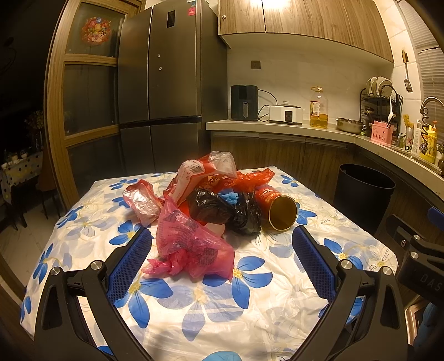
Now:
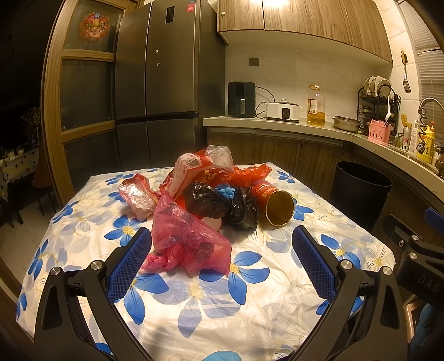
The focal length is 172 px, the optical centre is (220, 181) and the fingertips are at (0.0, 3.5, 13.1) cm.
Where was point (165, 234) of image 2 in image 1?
[169, 240]
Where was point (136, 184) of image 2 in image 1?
[140, 190]
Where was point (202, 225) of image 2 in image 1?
[206, 231]
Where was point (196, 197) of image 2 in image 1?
[199, 204]
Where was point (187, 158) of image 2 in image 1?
[190, 164]
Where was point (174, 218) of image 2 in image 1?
[178, 224]
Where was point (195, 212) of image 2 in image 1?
[199, 218]
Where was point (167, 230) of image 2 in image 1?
[171, 236]
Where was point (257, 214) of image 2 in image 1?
[260, 218]
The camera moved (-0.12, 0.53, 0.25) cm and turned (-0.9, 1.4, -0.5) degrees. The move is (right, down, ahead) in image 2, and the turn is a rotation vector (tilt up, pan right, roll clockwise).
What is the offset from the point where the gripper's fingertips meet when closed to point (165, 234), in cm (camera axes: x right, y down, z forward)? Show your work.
Match in image 1: (169, 240)
Lens distortion: small
Without the rotation = (169, 240) rotated by (0.9, -1.4, 0.5) degrees = (164, 237)
Disparity in y = 237 − 234 = 3 px, too small to triangulate
Depth by eye ≈ 20.0 cm
Right of the camera ≈ -6.9 cm
Down from the camera ≈ 6.7 cm
Offset = (right, down, depth) − fingertips = (-6.9, 6.7, 20.0) − (0.0, 3.5, 13.1) = (-6.9, 3.2, 6.9) cm
Is that point where the fingertips would close? no
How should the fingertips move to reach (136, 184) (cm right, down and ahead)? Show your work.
Match in image 1: (140, 190)
Lens distortion: small
Without the rotation = (140, 190) rotated by (0.9, -1.4, 0.5) degrees = (135, 187)
Disparity in y = 187 − 184 = 3 px, too small to triangulate
Depth by eye ≈ 32.1 cm
Right of the camera ≈ -17.2 cm
Down from the camera ≈ 0.6 cm
Offset = (right, down, depth) − fingertips = (-17.2, 0.6, 32.1) − (0.0, 3.5, 13.1) = (-17.2, -2.9, 19.0) cm
Is that point where the fingertips would close? no
